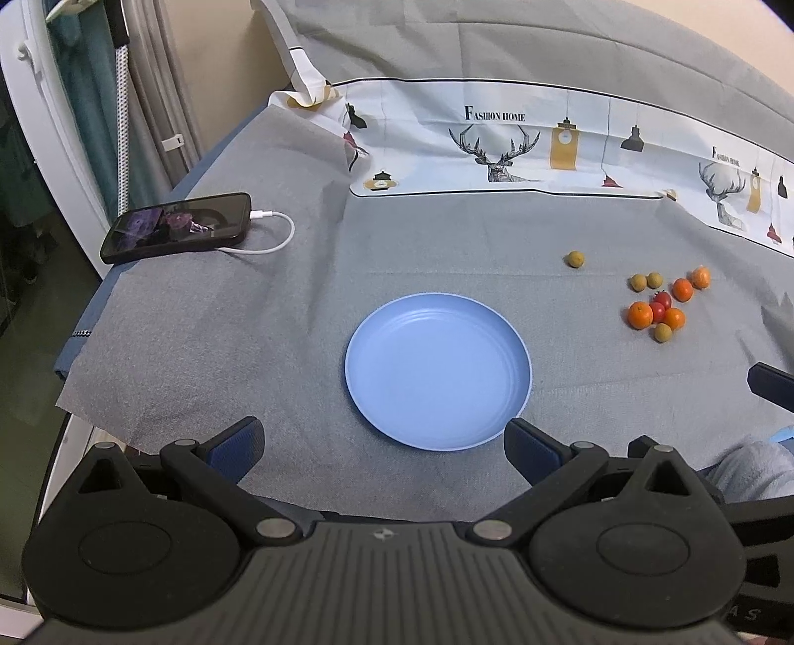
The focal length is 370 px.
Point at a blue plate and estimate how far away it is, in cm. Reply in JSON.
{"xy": [436, 370], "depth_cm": 40.7}
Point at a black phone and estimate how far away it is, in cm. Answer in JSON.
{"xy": [205, 223], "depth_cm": 32.1}
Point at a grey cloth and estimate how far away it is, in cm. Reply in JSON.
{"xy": [199, 341], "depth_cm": 27.1}
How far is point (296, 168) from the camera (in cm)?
44.9
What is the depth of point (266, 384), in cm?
31.2
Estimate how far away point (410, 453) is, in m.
0.349
